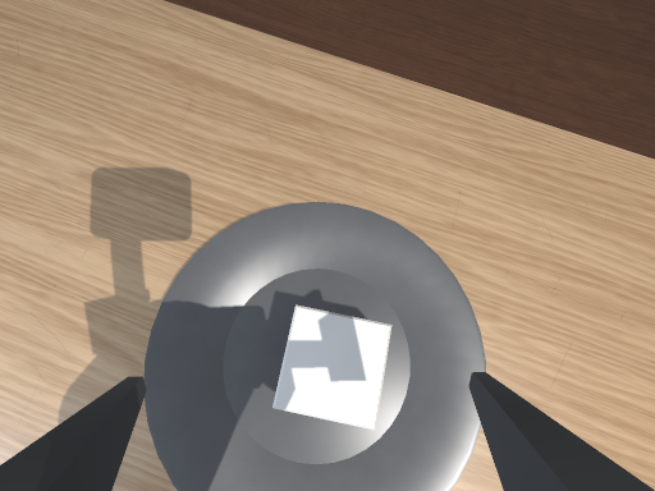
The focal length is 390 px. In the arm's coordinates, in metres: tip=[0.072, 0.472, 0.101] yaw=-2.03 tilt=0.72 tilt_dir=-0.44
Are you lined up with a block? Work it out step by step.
Block: pixel (333, 367)
Spot straight below the gripper: (313, 368)
Offset right in the picture ≈ 0.011 m
Offset up in the picture ≈ 0.000 m
Picture right, in the arm's axes = (cos(yaw), sin(yaw)) = (cos(-2.03), sin(-2.03)) = (-0.443, -0.896)
Picture up, in the arm's axes = (-sin(yaw), cos(yaw)) = (0.896, -0.443)
Move = offset right × picture right + offset up × picture up = 0.011 × (-0.443, -0.896) + 0.000 × (0.896, -0.443) = (-0.005, -0.010) m
Goal = tip + move = (0.072, 0.472) + (-0.005, -0.010) = (0.067, 0.462) m
Length of the move = √((-0.005)² + (-0.010)²) = 0.011 m
Lined up (within 0.02 m)? 0.011 < 0.02, so yes
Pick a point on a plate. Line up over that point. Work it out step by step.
Plate: pixel (246, 339)
Spot straight below the gripper: (313, 368)
Offset right in the picture ≈ -0.050 m
Offset up in the picture ≈ 0.019 m
Picture right, in the arm's axes = (cos(yaw), sin(yaw)) = (cos(-2.03), sin(-2.03)) = (-0.443, -0.896)
Picture up, in the arm's axes = (-sin(yaw), cos(yaw)) = (0.896, -0.443)
Move = offset right × picture right + offset up × picture up = -0.050 × (-0.443, -0.896) + 0.019 × (0.896, -0.443) = (0.039, 0.036) m
Goal = tip + move = (0.072, 0.472) + (0.039, 0.036) = (0.111, 0.508) m
Length of the move = √(0.039² + 0.036²) = 0.053 m
Already lined up (within 0.02 m)? 0.053 ≥ 0.02, so no
